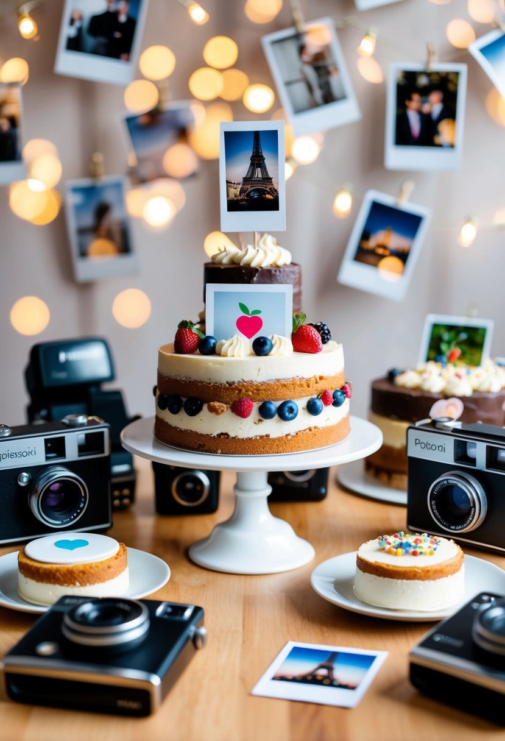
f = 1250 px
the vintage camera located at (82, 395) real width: 4 inches
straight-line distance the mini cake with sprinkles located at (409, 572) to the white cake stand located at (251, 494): 8 inches
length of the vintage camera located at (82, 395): 8 inches
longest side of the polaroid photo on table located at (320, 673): 4 inches
